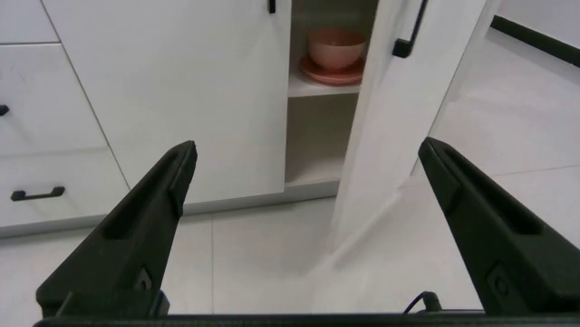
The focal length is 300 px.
* **pixel (328, 257) depth estimate:** 0.81 m.
* **measured depth of the plate at (331, 74):** 0.69 m.
* **the shelf at (314, 88) z-depth:** 0.67 m.
